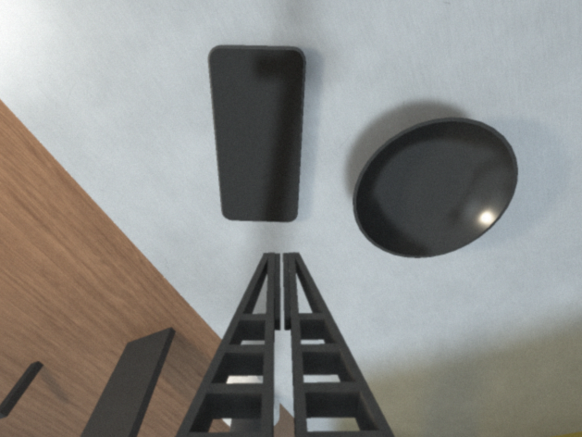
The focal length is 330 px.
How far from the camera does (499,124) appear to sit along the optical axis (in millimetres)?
281

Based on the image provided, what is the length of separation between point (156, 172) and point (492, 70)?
0.295 metres

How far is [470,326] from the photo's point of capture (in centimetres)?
41.4

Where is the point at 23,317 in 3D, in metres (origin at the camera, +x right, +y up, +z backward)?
(-1.271, -0.466, -1.506)

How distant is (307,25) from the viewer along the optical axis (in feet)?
0.794

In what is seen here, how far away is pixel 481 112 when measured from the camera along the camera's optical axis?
0.276 meters

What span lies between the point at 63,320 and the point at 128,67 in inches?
66.65

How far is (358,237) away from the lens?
34.3 centimetres

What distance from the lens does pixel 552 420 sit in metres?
0.526

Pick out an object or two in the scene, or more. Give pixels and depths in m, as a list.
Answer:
- bowl [435,187]: 0.308 m
- phone [258,130]: 0.275 m

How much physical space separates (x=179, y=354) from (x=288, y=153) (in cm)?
164.3

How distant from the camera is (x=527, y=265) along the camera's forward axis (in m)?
0.362

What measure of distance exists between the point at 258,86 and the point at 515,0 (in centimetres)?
19.0

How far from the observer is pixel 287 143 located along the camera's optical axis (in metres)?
0.282

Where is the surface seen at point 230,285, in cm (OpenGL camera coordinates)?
(-7.1, -7.8, -38.1)
